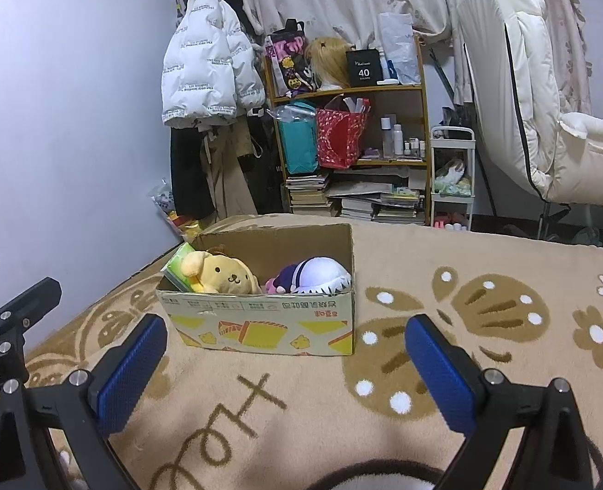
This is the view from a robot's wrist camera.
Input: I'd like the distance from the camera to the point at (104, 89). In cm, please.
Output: 93.6 cm
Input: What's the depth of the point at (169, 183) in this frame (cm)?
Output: 133.6 cm
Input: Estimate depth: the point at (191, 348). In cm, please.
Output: 37.0 cm
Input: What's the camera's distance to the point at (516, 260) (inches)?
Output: 17.0 in
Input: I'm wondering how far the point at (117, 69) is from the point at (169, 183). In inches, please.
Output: 26.8 in
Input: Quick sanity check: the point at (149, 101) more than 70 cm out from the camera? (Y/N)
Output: Y
